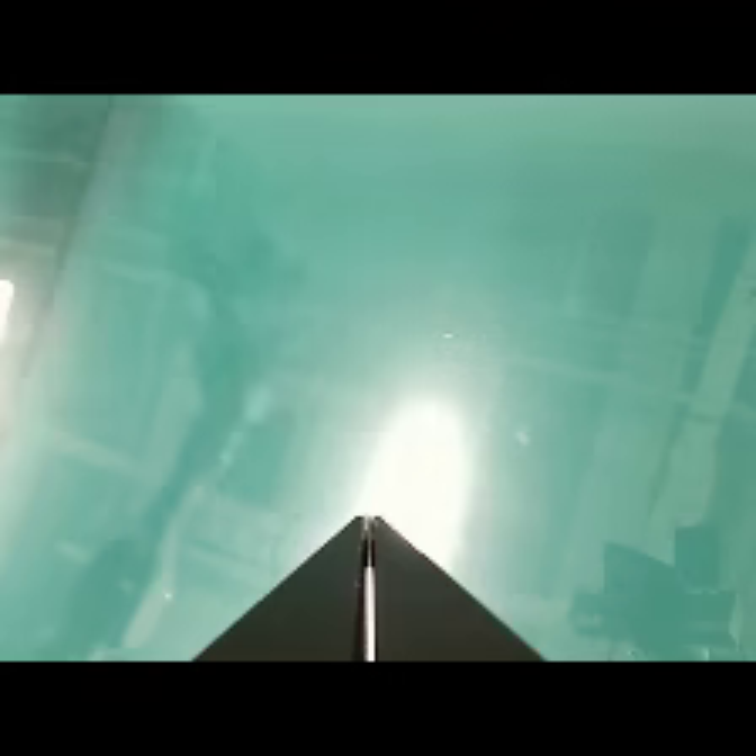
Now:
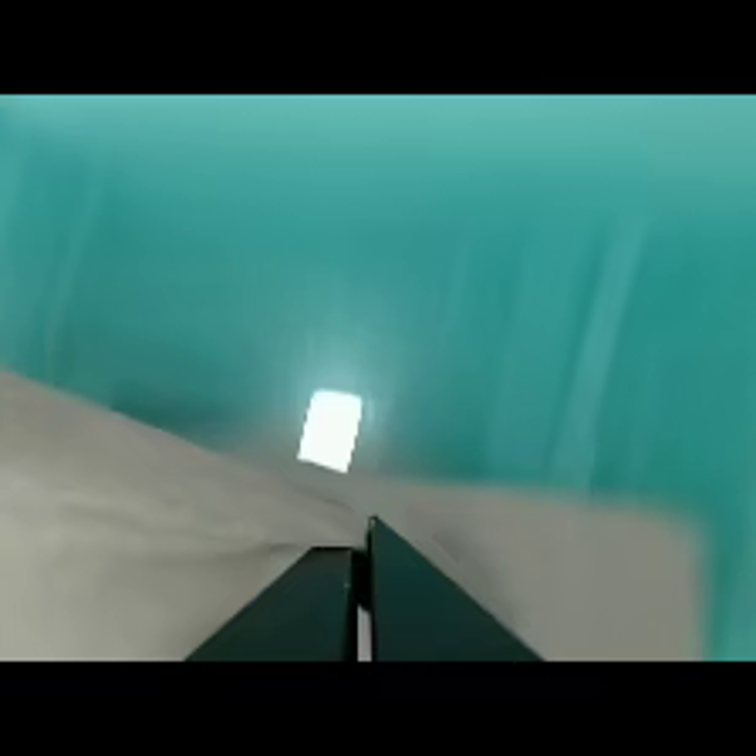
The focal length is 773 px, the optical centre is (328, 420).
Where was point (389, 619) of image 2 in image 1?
on the gripper
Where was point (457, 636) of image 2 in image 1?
on the gripper
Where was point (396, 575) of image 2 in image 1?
on the gripper
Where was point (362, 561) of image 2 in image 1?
on the gripper
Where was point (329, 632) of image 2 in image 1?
on the gripper
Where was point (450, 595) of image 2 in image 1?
on the gripper
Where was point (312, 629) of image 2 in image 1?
on the gripper
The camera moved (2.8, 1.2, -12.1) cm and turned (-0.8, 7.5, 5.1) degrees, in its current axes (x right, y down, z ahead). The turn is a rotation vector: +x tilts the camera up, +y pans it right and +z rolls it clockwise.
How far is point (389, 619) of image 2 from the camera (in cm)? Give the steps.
Same point in image 1: it moves with the camera, so can't triangulate
Estimated depth ~ 11.7 cm
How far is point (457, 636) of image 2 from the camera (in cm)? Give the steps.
Same point in image 1: it moves with the camera, so can't triangulate
Estimated depth ~ 11.0 cm
